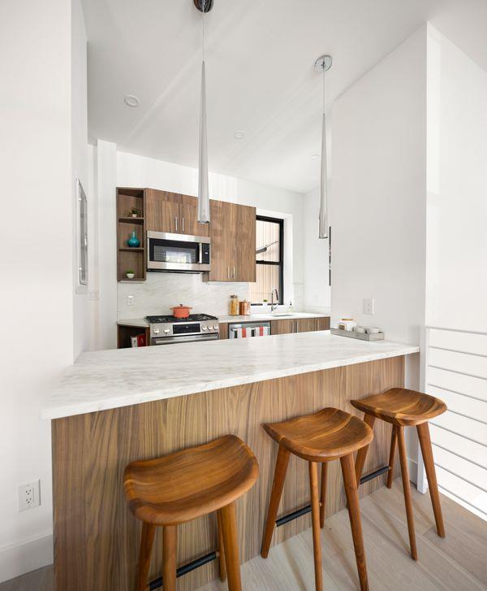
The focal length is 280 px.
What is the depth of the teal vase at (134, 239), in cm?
320.1
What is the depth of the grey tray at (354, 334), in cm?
189.2
